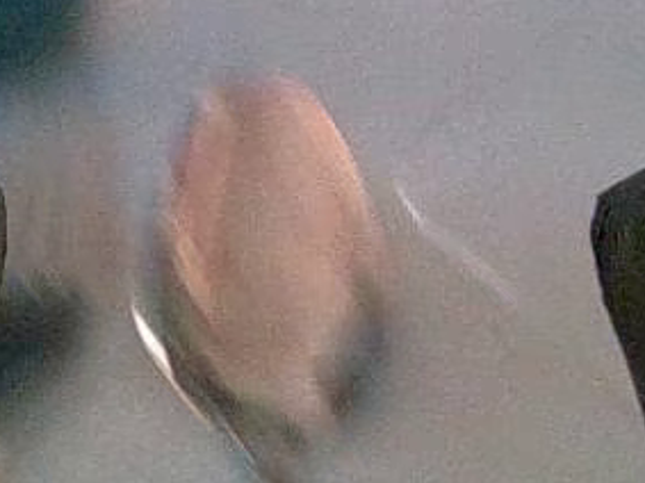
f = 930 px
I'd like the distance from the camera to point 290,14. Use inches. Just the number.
9.1

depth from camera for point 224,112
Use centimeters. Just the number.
18.7

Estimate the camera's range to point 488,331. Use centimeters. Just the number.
15.6

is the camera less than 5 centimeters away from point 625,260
no

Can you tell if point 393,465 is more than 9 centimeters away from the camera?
yes

